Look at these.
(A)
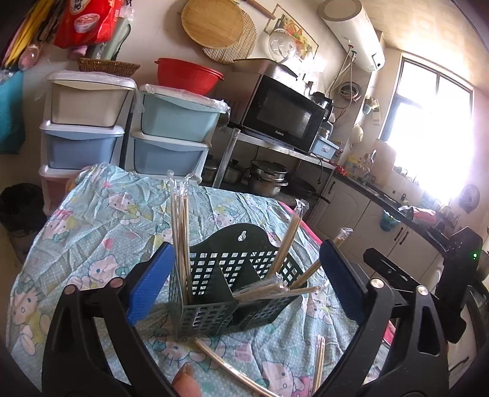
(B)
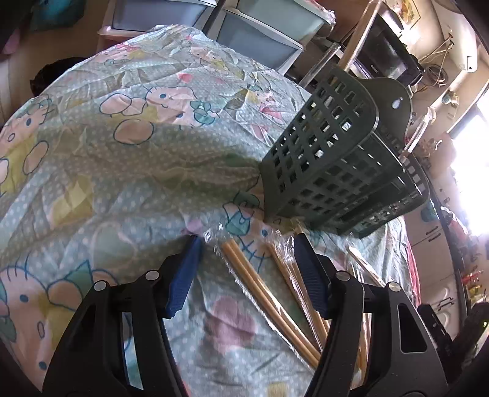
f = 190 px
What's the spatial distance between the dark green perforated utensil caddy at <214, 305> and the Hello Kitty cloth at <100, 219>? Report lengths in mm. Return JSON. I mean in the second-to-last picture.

{"value_mm": 321}

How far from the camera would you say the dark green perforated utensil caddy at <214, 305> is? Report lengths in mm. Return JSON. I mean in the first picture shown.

{"value_mm": 169}

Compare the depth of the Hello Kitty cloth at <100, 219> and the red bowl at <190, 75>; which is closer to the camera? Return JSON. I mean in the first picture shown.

{"value": "Hello Kitty cloth"}

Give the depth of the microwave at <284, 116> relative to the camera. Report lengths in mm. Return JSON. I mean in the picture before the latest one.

{"value_mm": 798}

